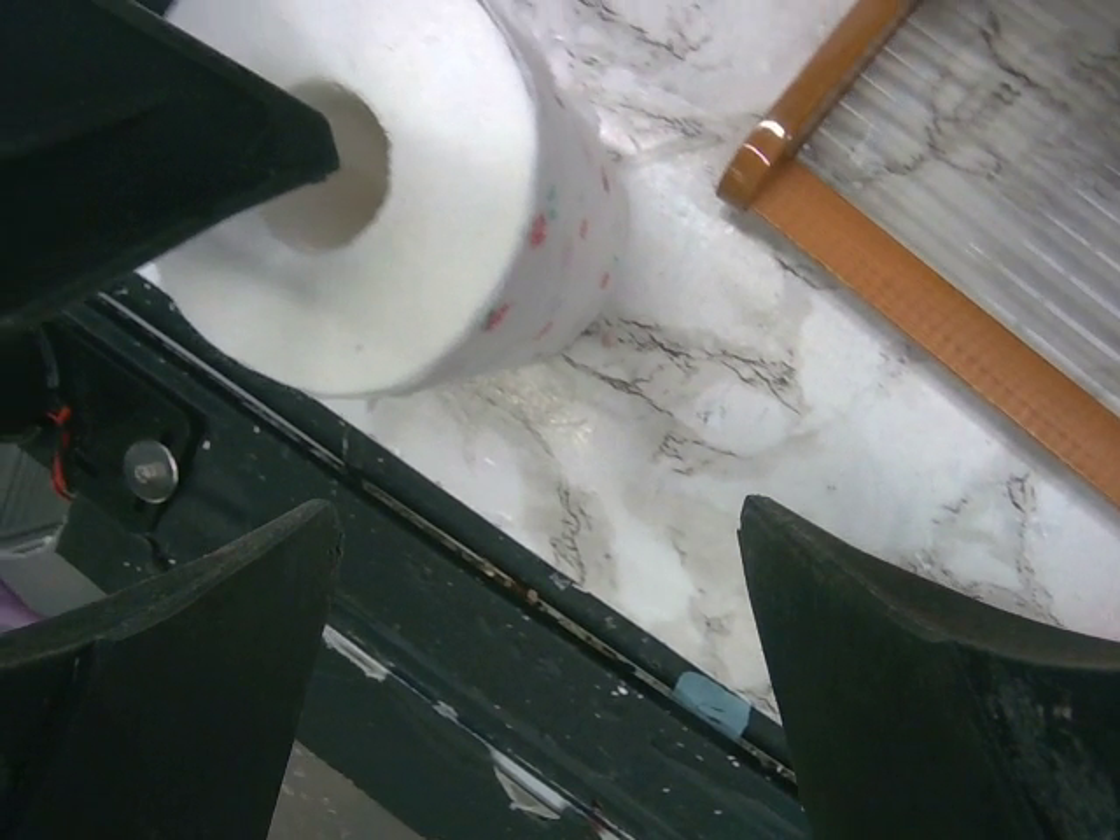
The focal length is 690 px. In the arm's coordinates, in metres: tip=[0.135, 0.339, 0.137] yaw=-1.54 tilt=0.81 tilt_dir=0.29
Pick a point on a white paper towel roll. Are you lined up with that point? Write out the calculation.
White paper towel roll: pixel (457, 249)
Where the gripper would land if lowered straight down: (632, 444)
Error right in the image: about -0.020 m
Error up in the image: about 0.059 m
Image right, in the arm's axes = (cos(yaw), sin(yaw)) = (cos(-1.54), sin(-1.54)) = (0.031, -1.000)
Image up, in the arm's axes = (-sin(yaw), cos(yaw)) = (1.000, 0.031)
Move = error right * image right + error up * image up = -0.020 * (0.031, -1.000) + 0.059 * (1.000, 0.031) = (0.058, 0.022) m
Goal = tip + move = (0.135, 0.339) + (0.058, 0.022) = (0.193, 0.361) m
Distance to move = sqrt(0.058^2 + 0.022^2) = 0.062 m
Lined up (within 0.02 m)? 0.062 >= 0.02, so no
